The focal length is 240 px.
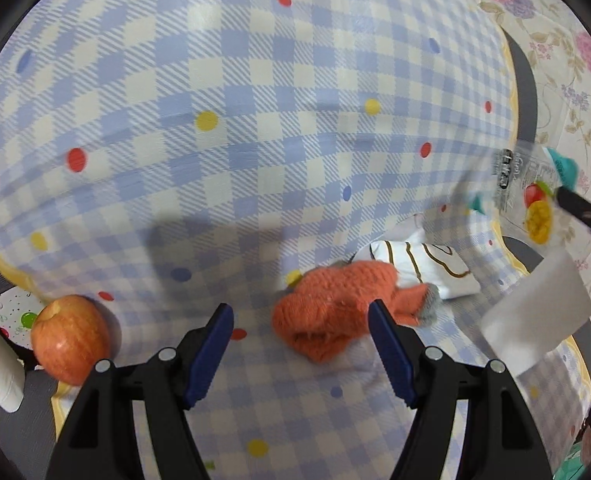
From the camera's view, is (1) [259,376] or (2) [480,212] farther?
(2) [480,212]

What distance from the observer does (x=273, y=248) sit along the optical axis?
0.172 m

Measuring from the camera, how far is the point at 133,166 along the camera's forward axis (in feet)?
0.303

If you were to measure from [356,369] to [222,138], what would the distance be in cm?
17.0

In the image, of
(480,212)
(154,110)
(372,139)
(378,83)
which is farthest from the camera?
(480,212)

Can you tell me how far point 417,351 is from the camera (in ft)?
0.243

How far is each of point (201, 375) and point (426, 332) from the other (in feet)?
0.563

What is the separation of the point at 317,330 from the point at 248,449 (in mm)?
93

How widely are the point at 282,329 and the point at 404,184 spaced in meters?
0.155

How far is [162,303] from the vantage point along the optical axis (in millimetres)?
161

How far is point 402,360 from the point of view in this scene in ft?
0.234

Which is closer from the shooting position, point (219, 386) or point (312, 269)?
point (219, 386)

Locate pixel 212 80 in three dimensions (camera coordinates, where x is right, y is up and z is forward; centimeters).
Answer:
(-3.8, 7.3, 8.7)

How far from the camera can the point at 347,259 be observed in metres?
0.215

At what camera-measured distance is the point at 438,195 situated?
0.710 ft

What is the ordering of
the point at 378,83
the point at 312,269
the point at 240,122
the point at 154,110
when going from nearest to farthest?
the point at 154,110 < the point at 240,122 < the point at 378,83 < the point at 312,269

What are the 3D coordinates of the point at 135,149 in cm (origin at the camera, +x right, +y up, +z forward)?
(-7.5, 4.3, 8.8)

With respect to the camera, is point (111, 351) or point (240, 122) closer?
point (240, 122)

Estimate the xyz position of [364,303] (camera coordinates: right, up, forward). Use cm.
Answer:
(4.1, -3.8, 13.6)

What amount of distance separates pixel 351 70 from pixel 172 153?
116 mm

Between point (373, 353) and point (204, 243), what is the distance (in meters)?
0.142

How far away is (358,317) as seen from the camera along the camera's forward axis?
136 millimetres

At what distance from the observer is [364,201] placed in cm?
18.5
